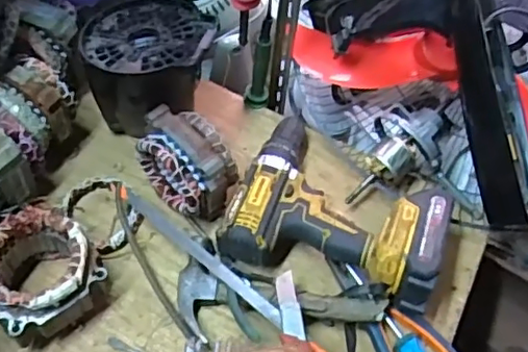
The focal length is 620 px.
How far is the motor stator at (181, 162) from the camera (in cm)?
65.9
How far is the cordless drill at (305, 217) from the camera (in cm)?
65.5
